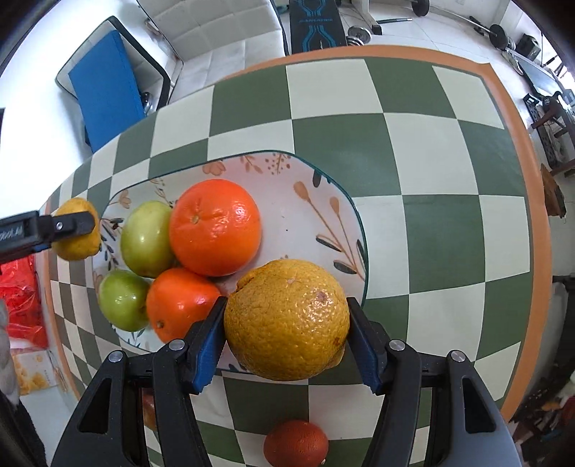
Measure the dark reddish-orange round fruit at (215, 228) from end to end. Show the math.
Actual size ≈ 6.0 cm
Edges: (215, 179), (215, 276)
Apparent size = 276 - 179 = 97 px
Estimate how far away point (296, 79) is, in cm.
17.0
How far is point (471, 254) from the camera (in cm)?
13.5
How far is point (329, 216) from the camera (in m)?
0.142
